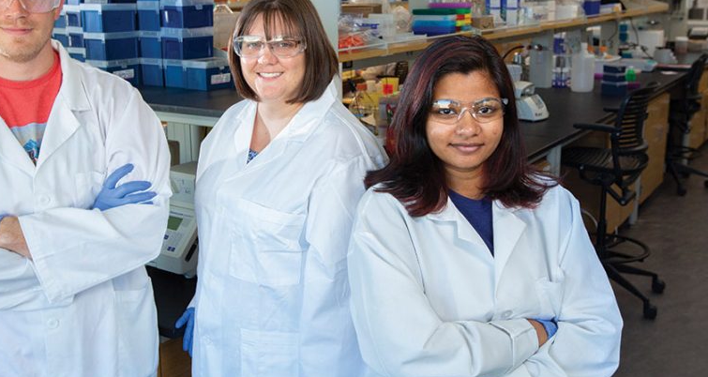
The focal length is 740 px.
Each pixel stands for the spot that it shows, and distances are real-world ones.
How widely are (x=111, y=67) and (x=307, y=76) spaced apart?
1166 mm

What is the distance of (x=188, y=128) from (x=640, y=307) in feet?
8.06

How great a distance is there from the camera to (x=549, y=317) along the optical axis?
57.9 inches

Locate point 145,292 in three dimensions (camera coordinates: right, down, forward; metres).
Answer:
(-0.48, 0.24, 1.70)

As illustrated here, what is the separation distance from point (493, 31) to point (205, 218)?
2403mm

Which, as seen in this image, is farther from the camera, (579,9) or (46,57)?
(579,9)

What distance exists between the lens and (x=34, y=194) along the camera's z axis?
1520 millimetres

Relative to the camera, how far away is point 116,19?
8.31 feet

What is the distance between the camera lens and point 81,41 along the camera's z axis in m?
2.61

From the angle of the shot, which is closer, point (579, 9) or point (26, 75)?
point (26, 75)

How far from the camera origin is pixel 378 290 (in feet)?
4.52

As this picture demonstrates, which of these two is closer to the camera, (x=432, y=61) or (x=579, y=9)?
(x=432, y=61)

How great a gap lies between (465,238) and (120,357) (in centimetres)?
82

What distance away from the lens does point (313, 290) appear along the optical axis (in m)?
1.58

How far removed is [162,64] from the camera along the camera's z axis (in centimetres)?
258

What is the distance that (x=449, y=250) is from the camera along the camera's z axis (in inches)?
57.4

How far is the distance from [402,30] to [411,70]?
1925mm

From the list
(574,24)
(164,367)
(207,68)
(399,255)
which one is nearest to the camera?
(399,255)

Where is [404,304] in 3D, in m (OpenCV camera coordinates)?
(0.09, 0.21, 1.35)

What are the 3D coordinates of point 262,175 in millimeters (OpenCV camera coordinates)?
(-208, -29, 1667)

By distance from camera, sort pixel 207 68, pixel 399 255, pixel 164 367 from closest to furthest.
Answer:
pixel 399 255, pixel 164 367, pixel 207 68

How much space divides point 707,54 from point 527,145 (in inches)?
160

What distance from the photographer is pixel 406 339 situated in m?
1.34
